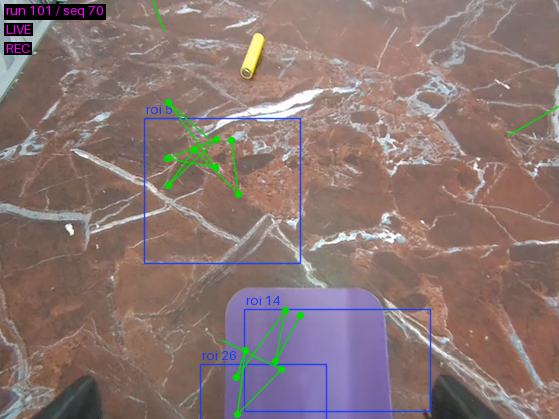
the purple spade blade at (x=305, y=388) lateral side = right
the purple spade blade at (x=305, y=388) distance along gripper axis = 33 millimetres
